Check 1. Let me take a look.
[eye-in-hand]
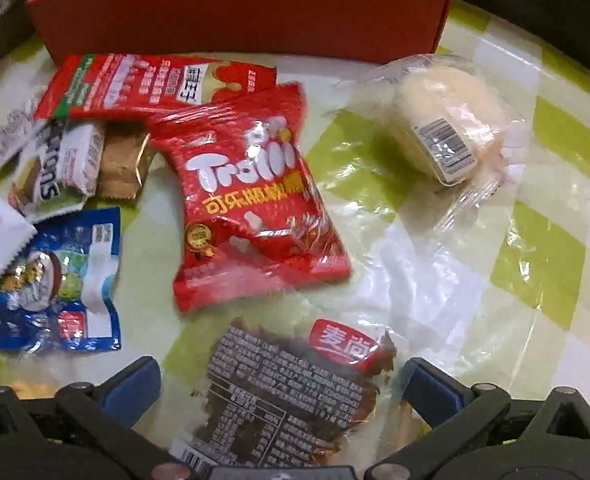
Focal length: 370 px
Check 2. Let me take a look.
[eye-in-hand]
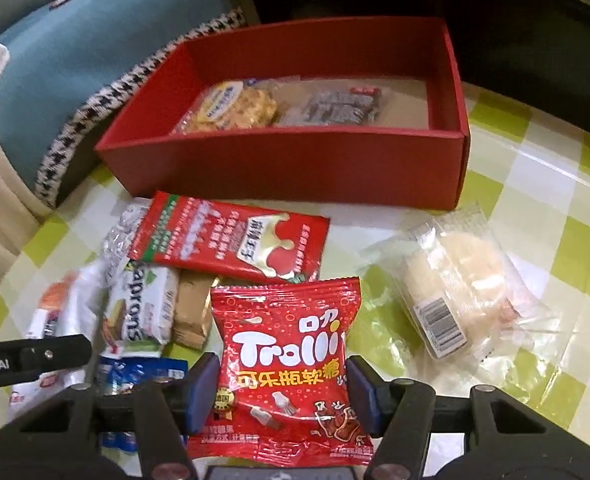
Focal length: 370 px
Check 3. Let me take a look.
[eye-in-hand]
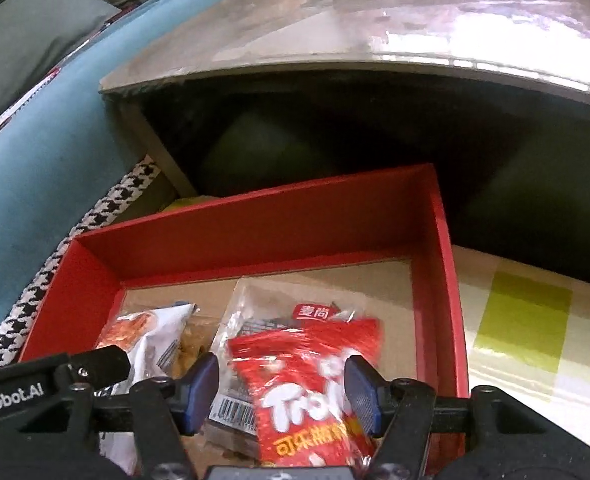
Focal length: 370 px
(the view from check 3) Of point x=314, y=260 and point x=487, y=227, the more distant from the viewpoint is point x=314, y=260.
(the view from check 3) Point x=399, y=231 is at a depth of 232 millimeters.
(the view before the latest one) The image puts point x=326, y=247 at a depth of 257 millimeters.
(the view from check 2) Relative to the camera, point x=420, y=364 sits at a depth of 200 millimeters.
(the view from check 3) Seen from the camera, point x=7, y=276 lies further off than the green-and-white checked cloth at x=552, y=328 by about 59 millimeters.
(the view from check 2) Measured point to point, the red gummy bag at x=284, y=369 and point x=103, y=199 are 296 millimeters apart.
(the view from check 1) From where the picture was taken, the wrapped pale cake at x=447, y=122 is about 172 millimeters away.
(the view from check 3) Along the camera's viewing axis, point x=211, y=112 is 255 millimeters out.
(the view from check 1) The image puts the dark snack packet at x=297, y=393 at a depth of 140 millimeters.
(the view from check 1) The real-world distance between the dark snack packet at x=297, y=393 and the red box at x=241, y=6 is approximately 213 millimeters.
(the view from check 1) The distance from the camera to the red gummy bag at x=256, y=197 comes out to 171 millimeters.
